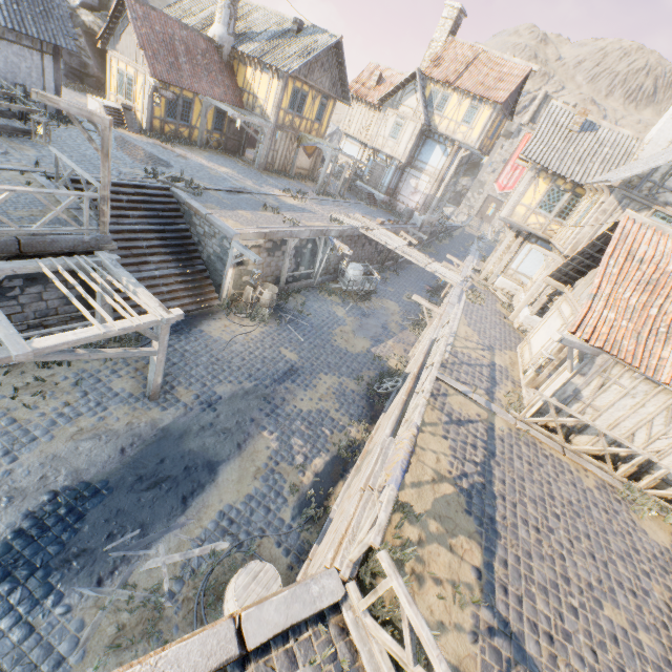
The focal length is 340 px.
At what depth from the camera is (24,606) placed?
5.66 m

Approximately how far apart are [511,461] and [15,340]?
10.8 metres

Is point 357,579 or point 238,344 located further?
point 238,344

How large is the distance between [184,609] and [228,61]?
92.6ft

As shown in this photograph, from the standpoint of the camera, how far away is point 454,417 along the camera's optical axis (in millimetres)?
8945

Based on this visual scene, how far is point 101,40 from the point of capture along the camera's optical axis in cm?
1884

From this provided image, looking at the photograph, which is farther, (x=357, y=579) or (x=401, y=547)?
(x=401, y=547)

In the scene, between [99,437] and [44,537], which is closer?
[44,537]

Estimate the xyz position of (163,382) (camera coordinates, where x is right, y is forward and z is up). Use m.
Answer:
(-5.31, 10.32, -1.44)

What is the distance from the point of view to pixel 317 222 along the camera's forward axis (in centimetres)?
1875

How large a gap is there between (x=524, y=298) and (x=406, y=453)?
15073 mm

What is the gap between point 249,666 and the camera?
12.2 feet

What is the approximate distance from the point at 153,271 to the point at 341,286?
33.5 feet

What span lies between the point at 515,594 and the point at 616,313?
7345mm

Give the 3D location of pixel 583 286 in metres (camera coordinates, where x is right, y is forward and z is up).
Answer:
(8.77, 11.92, 1.77)

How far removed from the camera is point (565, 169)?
17.5 metres

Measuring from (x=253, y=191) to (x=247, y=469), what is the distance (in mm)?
15026

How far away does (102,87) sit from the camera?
22.8m

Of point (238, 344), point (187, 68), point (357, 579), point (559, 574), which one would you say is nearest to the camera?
point (357, 579)

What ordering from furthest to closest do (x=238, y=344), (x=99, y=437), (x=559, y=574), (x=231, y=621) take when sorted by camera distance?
(x=238, y=344), (x=99, y=437), (x=559, y=574), (x=231, y=621)

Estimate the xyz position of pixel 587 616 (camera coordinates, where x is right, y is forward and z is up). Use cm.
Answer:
(433, 579, -484)

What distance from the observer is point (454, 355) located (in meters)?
11.9

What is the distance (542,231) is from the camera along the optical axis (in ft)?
62.5
